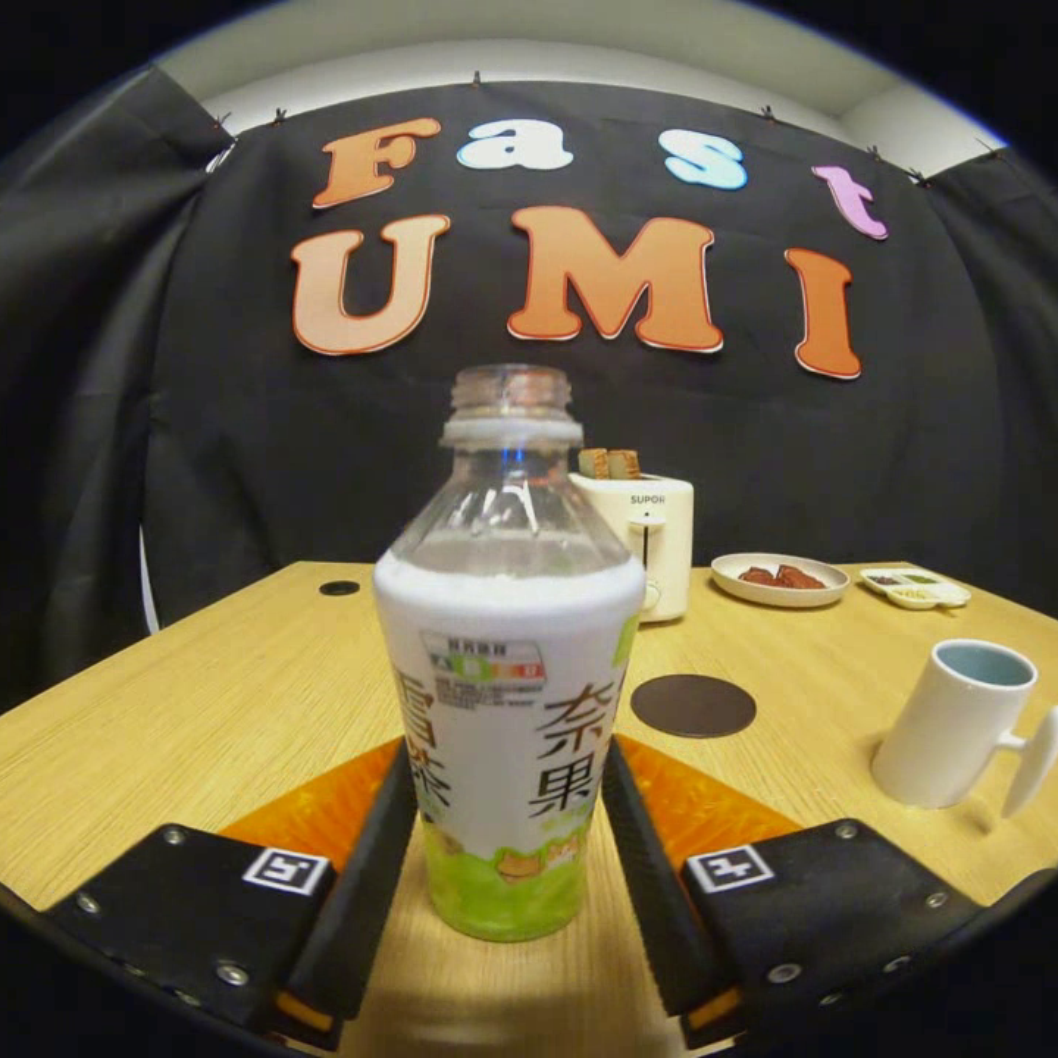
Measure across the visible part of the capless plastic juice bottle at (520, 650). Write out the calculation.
Actual size: about 5.3 cm
Endpoints: (395, 674), (635, 629)
Size in the image = sqrt((635 - 395)^2 + (674 - 629)^2) = 244 px
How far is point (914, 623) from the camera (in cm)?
40.1
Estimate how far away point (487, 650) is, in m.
0.089
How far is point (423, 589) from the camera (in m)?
0.091
